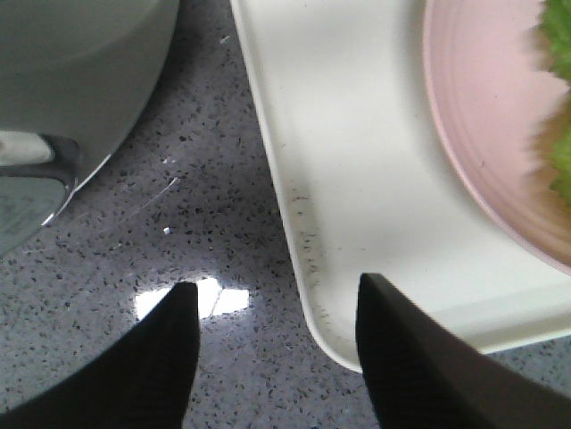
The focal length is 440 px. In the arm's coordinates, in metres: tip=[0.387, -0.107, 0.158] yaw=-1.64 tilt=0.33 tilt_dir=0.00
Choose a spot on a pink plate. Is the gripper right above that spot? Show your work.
Pink plate: at (500, 107)
Spot straight below the gripper: (276, 250)
Gap right in the image ≈ 0.101 m
Gap up in the image ≈ 0.067 m
Image right, in the arm's axes = (cos(yaw), sin(yaw)) = (cos(-1.64), sin(-1.64)) = (-0.069, -0.998)
Image up, in the arm's axes = (-sin(yaw), cos(yaw)) = (0.998, -0.069)
Move = gap right × image right + gap up × image up = 0.101 × (-0.069, -0.998) + 0.067 × (0.998, -0.069) = (0.060, -0.105) m
New position = tip + move = (0.387, -0.107) + (0.060, -0.105) = (0.447, -0.212) m
Length of the move = √(0.060² + (-0.105)²) = 0.121 m
Lined up (within 0.02 m)? 0.121 ≥ 0.02, so no
